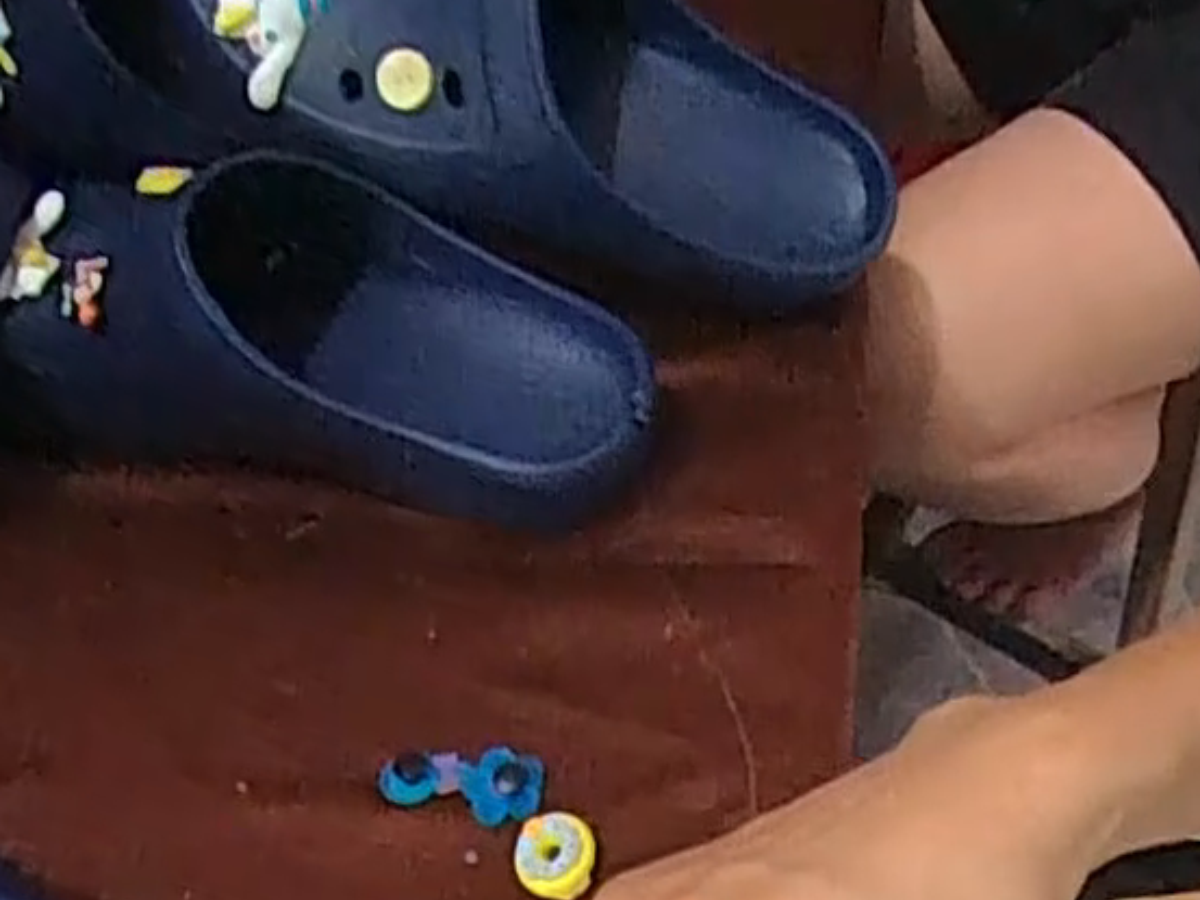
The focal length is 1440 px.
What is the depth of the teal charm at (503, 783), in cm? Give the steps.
Edge pixels: (461, 788), (545, 788)
True size ≈ 2.5 cm
Size in pixels = 545 - 461 = 84 px
Distance from the camera = focal length * true size / size in pixels = 1440 * 2.5 / 84 = 42.9 cm
